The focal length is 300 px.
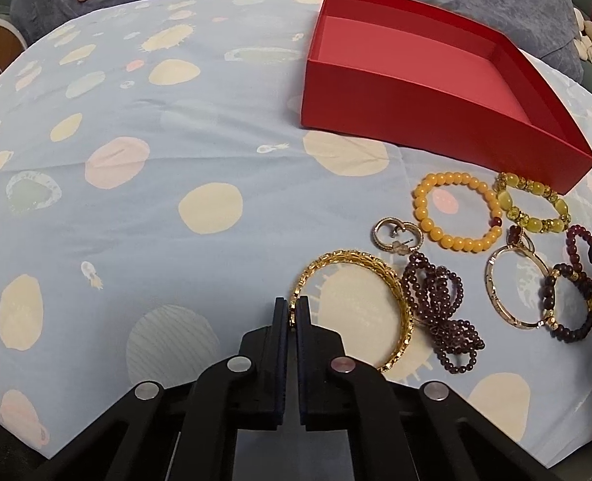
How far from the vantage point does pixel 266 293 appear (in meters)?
0.135

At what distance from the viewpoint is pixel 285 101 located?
7.89 inches

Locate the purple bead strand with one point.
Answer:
(439, 306)

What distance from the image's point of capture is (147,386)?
0.208 ft

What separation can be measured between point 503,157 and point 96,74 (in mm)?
374

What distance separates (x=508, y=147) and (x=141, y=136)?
25.8 cm

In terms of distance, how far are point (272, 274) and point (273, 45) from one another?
0.760 ft

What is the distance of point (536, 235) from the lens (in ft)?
0.534

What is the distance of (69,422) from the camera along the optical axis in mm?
93

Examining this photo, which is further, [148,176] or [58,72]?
[58,72]

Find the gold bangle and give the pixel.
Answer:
(357, 295)

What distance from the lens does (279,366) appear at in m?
0.077

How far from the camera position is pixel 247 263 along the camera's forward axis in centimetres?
14.1

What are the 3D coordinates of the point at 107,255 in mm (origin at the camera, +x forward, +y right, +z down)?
(137, -100, 9)

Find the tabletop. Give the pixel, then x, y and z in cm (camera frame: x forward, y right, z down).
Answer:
(120, 213), at (14.9, -9.9, -1.4)

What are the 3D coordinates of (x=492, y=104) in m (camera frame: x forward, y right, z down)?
(0.234, 0.201, -0.136)

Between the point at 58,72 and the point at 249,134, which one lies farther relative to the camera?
the point at 58,72

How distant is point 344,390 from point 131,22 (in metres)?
0.477

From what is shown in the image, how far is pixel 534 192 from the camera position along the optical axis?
181mm

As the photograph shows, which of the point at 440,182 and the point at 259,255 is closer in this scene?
the point at 259,255
